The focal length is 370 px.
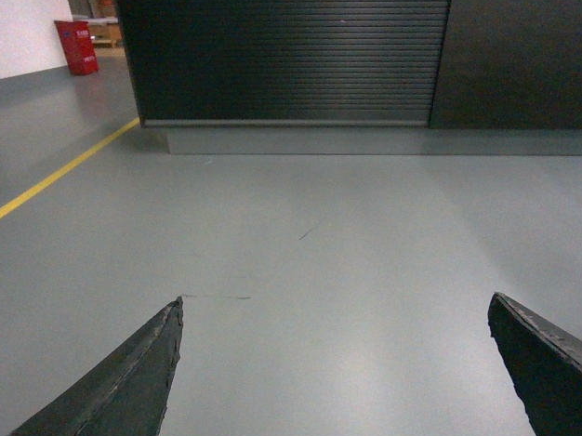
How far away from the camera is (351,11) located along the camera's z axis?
58.59 inches

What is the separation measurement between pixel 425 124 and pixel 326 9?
0.639m

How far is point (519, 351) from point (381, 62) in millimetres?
1661

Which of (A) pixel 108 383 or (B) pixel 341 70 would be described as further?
(B) pixel 341 70

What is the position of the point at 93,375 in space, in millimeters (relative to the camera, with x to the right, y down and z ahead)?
(-38, 30, 71)

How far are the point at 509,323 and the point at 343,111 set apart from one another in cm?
166.9

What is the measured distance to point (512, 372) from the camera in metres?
0.082

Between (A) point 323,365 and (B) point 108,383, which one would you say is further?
(A) point 323,365

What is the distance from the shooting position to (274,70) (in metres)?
1.600

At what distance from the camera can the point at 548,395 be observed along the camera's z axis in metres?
0.076

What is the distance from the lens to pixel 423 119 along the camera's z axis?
1.661 metres

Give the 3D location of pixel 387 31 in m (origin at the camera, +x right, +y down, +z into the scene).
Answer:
(0.389, -0.756, 1.513)

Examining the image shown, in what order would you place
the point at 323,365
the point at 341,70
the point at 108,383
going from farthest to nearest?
the point at 341,70 > the point at 323,365 > the point at 108,383

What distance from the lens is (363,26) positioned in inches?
59.51

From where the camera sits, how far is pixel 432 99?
5.274ft

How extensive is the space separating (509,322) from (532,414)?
20 mm

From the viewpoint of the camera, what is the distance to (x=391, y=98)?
5.315ft

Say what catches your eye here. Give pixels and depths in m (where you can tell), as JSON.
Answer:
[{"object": "plain dark panel", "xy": [513, 60]}, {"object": "checkout", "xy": [290, 60], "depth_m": 1.587}]
